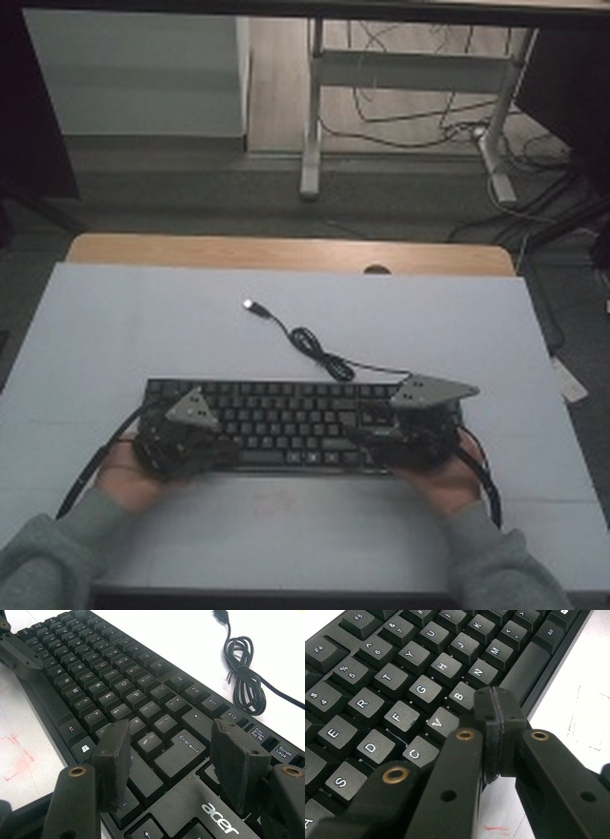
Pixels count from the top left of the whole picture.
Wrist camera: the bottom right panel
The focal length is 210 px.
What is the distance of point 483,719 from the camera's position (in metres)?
0.078

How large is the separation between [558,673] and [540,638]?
30 millimetres

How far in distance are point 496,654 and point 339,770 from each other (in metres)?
0.101

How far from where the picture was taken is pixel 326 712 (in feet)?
0.348

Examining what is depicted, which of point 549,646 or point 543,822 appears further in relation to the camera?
point 549,646

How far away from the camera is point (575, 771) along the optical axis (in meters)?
0.055

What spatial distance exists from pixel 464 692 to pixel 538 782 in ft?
0.217

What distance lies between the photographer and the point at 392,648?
120 mm

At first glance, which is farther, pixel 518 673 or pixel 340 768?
pixel 518 673

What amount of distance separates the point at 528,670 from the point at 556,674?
1.37 inches

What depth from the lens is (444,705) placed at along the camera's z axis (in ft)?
0.375

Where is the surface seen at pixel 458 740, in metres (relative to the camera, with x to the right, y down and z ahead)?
(0.001, 0.006, 0.073)

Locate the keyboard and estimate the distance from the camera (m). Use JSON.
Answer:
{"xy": [393, 681], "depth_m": 0.112}

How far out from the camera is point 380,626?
0.426 feet

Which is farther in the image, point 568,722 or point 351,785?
point 568,722

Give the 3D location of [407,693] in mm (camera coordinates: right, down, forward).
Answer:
(-26, -16, 113)

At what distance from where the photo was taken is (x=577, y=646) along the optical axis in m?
0.150

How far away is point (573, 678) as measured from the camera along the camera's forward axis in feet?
0.462
